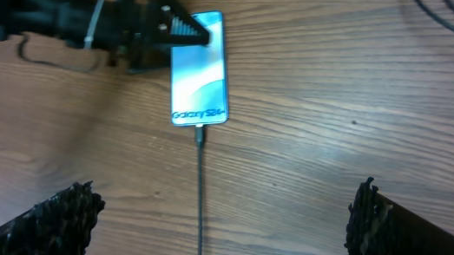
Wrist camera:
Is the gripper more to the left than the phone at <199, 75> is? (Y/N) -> N
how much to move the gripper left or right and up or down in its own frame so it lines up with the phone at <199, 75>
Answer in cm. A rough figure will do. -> left 4 cm / down 6 cm
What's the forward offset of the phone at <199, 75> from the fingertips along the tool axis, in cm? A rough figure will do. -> 29 cm
